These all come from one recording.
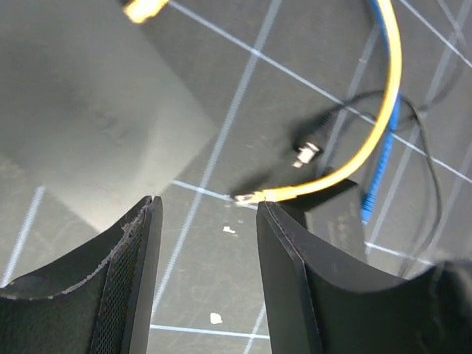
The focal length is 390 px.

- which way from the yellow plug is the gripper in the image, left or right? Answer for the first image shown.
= right
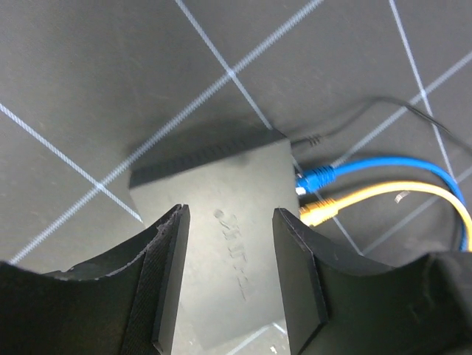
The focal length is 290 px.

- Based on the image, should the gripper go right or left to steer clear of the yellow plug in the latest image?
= left
